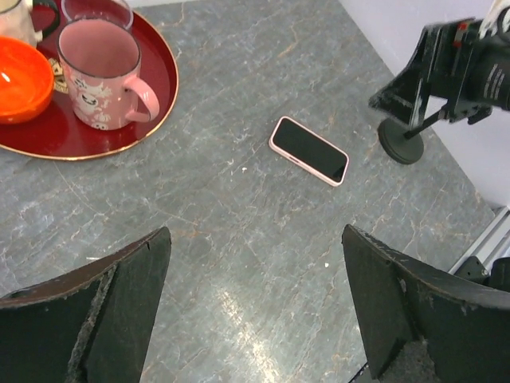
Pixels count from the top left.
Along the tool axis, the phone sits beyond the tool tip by 34.1 centimetres.
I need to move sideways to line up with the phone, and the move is 6.1 centimetres right.
